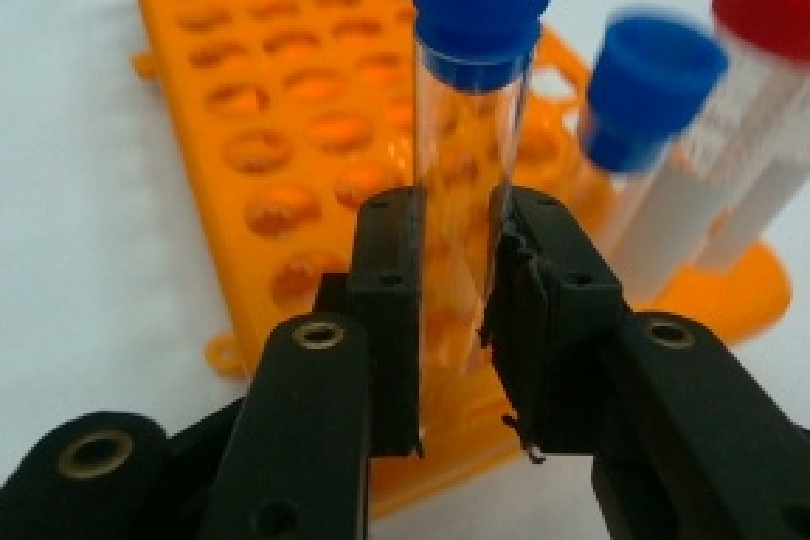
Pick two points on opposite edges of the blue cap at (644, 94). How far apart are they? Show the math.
Actual size: about 1.4 cm
Endpoints: (597, 64), (688, 122)
Size in the image = sqrt((688 - 597)^2 + (122 - 64)^2) = 108 px
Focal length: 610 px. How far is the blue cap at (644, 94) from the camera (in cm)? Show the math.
Distance = focal length * actual size / size in the image = 610 * 1.4 / 108 = 7.9 cm
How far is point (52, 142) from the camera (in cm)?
22.9
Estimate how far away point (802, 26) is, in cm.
7.8
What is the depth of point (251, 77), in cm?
18.0
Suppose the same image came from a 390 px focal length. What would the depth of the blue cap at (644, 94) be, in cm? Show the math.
Distance = focal length * actual size / size in the image = 390 * 1.4 / 108 = 5.1 cm
